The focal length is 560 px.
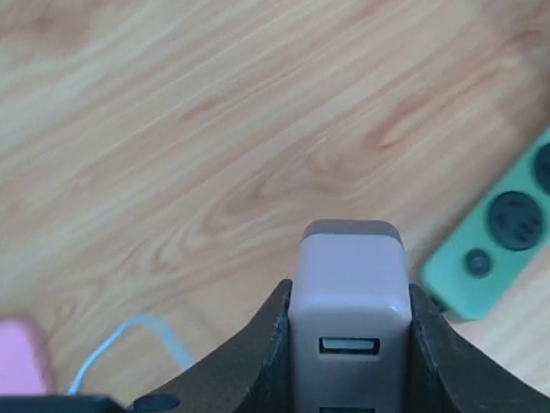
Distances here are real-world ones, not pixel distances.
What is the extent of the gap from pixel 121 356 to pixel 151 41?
7.93 inches

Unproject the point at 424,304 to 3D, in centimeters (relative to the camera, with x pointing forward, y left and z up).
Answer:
(12.3, -3.3, -2.2)

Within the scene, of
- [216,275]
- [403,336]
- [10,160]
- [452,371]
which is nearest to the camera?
[452,371]

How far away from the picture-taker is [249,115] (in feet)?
1.217

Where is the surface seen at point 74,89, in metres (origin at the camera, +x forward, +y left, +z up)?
(0.379, 0.126, 0.074)

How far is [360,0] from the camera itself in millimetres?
388

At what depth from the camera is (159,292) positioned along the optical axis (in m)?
0.346

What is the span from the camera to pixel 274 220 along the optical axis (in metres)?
0.354

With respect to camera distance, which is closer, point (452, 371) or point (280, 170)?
point (452, 371)

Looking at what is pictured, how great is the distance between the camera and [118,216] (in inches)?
14.10

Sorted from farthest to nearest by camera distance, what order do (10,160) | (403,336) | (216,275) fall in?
1. (10,160)
2. (216,275)
3. (403,336)

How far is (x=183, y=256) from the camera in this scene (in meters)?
0.350

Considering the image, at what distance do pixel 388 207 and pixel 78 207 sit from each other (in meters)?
0.190

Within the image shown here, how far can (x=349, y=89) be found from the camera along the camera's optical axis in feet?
1.223

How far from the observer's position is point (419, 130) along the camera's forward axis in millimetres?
364

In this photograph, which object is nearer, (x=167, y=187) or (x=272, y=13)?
(x=167, y=187)

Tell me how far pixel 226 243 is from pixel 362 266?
0.765 feet

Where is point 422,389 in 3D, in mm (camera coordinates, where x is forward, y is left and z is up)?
(92, -25, -31)

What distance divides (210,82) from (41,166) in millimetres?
116

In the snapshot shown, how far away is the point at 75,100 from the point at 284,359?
313 mm

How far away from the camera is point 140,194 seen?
0.361 m

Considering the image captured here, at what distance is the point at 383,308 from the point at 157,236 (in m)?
0.260

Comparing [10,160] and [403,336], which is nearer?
[403,336]
